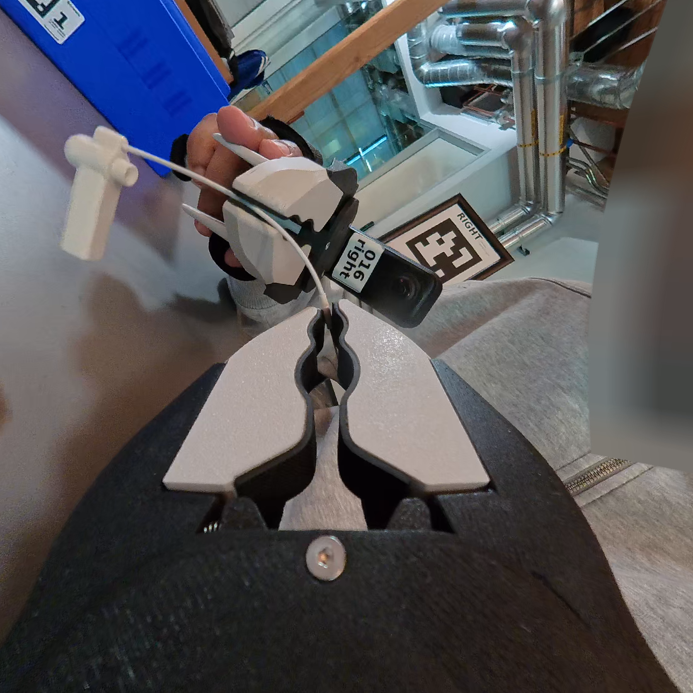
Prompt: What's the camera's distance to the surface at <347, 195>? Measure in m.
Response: About 0.200 m.

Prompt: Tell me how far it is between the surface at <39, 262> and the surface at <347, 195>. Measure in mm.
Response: About 163 mm.

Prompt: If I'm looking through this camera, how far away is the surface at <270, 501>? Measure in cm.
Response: About 7.2 cm.

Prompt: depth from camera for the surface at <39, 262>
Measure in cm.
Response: About 15.0 cm.

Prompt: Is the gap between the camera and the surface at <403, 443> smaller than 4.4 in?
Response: Yes.

